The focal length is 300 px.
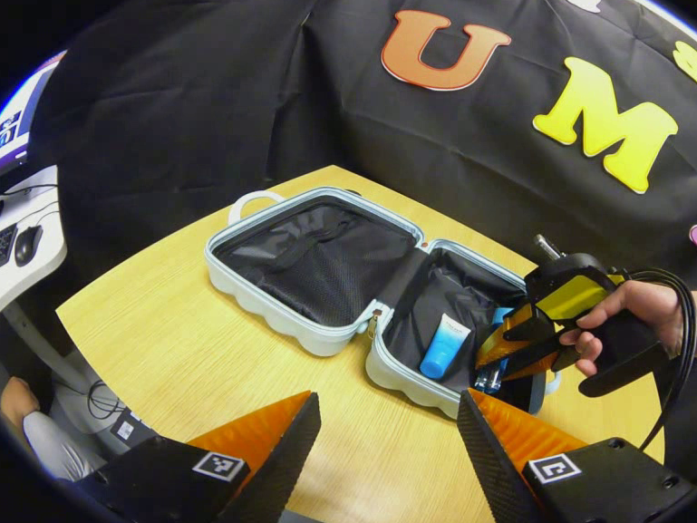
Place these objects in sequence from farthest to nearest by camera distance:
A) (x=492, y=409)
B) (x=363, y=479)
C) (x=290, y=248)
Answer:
(x=290, y=248) → (x=363, y=479) → (x=492, y=409)

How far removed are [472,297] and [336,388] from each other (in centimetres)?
29.7

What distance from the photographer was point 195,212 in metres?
0.80

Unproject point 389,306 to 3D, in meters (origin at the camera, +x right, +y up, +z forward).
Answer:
(0.042, -0.054, 0.299)

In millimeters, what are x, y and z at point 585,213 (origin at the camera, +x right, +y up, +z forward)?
(567, 148, 526)

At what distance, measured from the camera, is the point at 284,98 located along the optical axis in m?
0.70

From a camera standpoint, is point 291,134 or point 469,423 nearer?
point 469,423

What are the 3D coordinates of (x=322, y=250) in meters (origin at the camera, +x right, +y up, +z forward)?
(-0.036, 0.017, 0.392)

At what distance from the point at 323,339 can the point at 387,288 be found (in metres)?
0.10

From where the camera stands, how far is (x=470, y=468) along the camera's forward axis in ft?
0.70

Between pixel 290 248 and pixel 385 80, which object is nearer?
pixel 290 248

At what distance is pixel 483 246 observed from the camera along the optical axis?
0.65 meters

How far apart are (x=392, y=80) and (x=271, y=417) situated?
31.42 inches

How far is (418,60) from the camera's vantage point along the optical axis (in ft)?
1.80

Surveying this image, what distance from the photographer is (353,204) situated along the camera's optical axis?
0.49m

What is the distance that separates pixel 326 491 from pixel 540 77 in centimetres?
89.3

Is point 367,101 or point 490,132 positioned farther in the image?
point 367,101

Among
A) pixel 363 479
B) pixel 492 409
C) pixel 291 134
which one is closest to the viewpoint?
pixel 492 409

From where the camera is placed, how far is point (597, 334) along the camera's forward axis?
0.588ft

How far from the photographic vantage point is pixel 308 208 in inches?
18.51

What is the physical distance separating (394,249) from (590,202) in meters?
0.53

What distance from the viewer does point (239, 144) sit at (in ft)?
2.43

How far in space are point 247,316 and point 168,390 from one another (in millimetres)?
138
